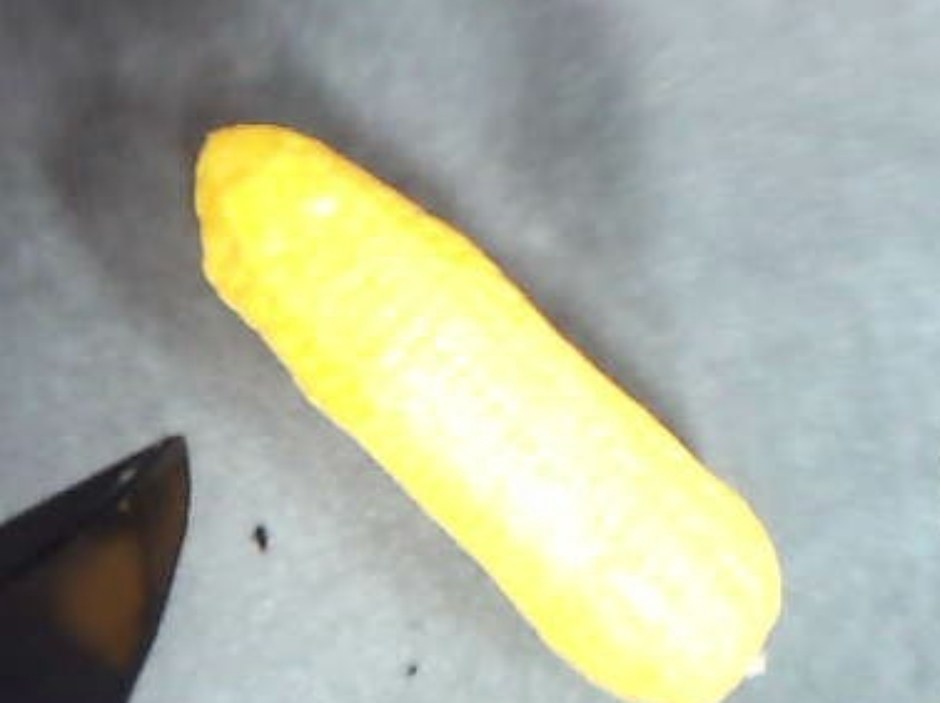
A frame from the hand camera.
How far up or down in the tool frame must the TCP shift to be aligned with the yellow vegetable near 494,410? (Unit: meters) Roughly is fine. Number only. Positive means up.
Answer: -0.02
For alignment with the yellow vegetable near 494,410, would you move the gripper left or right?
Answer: left
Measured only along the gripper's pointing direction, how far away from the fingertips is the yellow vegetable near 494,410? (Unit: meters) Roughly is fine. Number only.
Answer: 0.06
